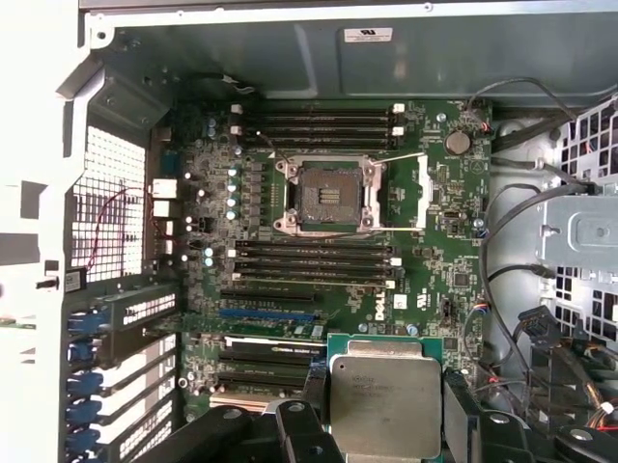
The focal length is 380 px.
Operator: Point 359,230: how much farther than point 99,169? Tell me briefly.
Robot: Close to 73 mm.
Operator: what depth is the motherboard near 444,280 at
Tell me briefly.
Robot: Roughly 347 mm.
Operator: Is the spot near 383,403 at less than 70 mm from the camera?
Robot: no
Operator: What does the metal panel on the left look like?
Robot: It has a mesh of small holes that forms a grid pattern.
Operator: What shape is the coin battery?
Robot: Round, like a disc.
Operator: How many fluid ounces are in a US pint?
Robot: There are 16 US fluid ounces in a US pint.
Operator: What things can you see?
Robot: An open computer case with a green motherboard, an empty CPU socket, memory slots, cables, and a processor held by a black gripper.
